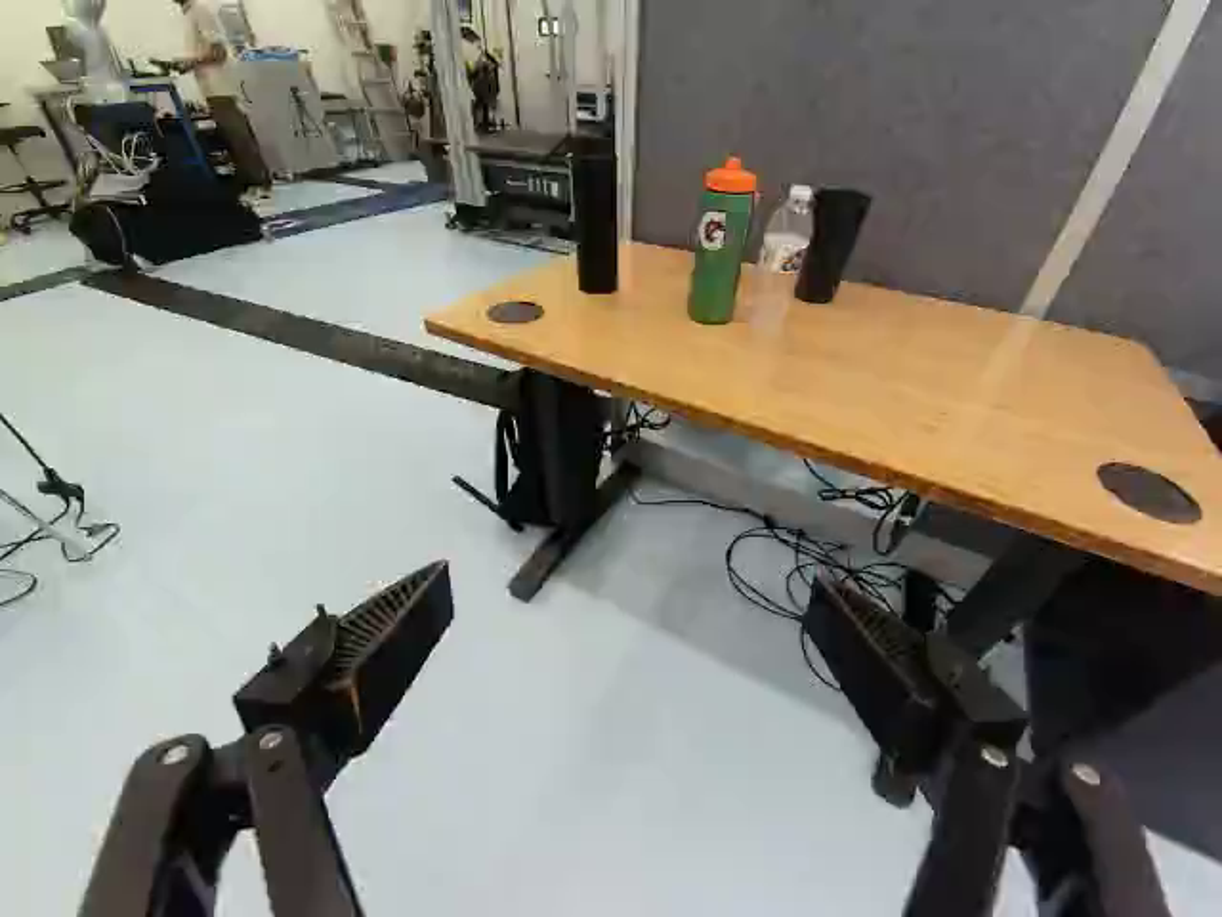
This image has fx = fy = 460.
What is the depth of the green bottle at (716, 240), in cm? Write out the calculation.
Real size ≈ 7.1 cm
Opposite edges: (696, 237), (745, 245)
Size in the image = √((745 − 696)² + (245 − 237)²) = 50 px
Depth = focal length × real size ÷ size in the image = 460 × 7.1 ÷ 50 = 65.3 cm
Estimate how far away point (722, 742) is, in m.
0.853
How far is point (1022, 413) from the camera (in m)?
0.549
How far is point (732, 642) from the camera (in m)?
1.001
